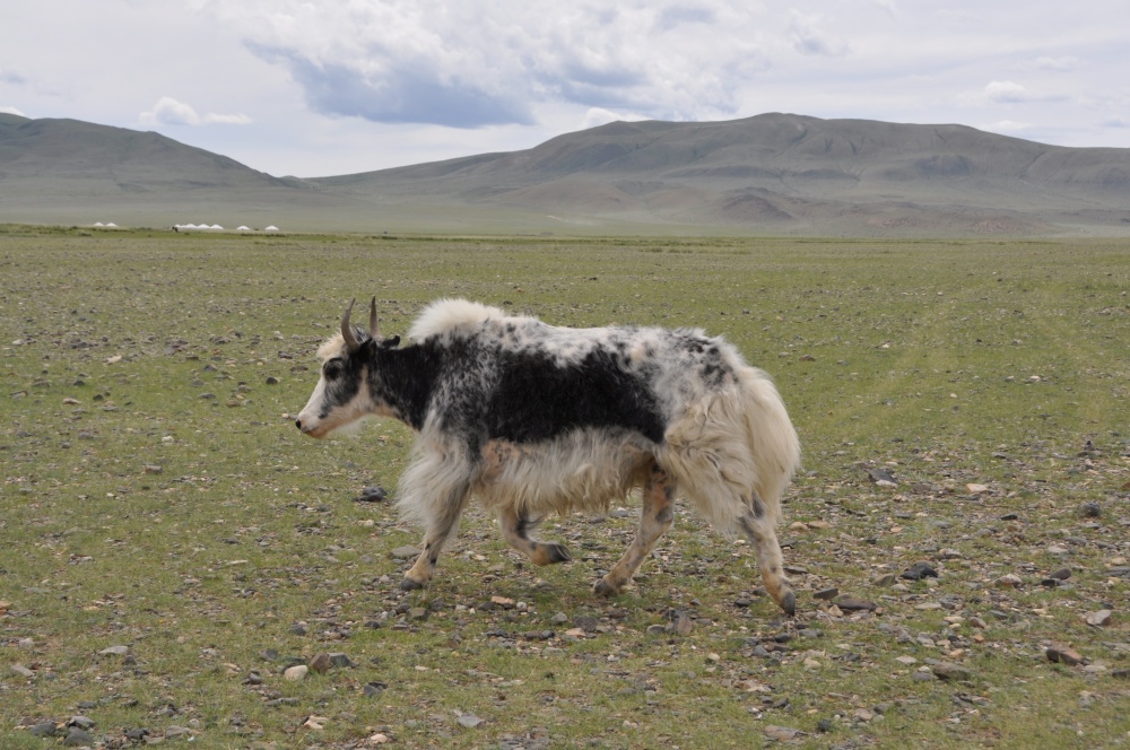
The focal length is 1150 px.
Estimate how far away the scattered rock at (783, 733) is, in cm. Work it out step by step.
Endpoints: (764, 728), (802, 733)
Actual span ≈ 18.3 cm
Span in pixels = √((802 − 764)² + (733 − 728)²) = 38 px
Depth = focal length × actual span / span in pixels = 1150 × 18.3 / 38 = 553.8 cm
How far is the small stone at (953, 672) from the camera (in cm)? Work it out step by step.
Endpoints: (931, 669), (971, 674)
Actual span ≈ 21.4 cm
Span in pixels = √((971 − 931)² + (674 − 669)²) = 40 px
Depth = focal length × actual span / span in pixels = 1150 × 21.4 / 40 = 615.2 cm
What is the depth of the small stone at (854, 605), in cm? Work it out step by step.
Endpoints: (836, 604), (876, 605)
Actual span ≈ 25.3 cm
Span in pixels = √((876 − 836)² + (605 − 604)²) = 40 px
Depth = focal length × actual span / span in pixels = 1150 × 25.3 / 40 = 727.4 cm
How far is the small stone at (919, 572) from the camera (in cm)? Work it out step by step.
Endpoints: (900, 575), (934, 569)
Actual span ≈ 24.3 cm
Span in pixels = √((934 − 900)² + (575 − 569)²) = 35 px
Depth = focal length × actual span / span in pixels = 1150 × 24.3 / 35 = 798.4 cm
